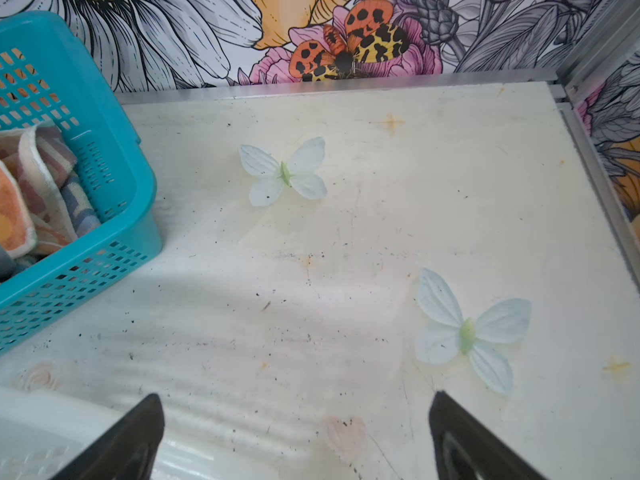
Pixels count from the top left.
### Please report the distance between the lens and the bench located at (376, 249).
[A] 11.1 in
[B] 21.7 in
[A]

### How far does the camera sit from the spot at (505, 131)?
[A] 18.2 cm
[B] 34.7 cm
[B]

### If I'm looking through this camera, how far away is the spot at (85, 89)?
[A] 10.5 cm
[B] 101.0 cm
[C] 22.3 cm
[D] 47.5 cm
[C]

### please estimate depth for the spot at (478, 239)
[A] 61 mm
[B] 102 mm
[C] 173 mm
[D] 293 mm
[D]

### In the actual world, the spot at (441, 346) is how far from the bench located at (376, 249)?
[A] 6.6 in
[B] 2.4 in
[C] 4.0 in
[C]

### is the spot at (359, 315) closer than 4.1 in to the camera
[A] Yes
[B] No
[B]

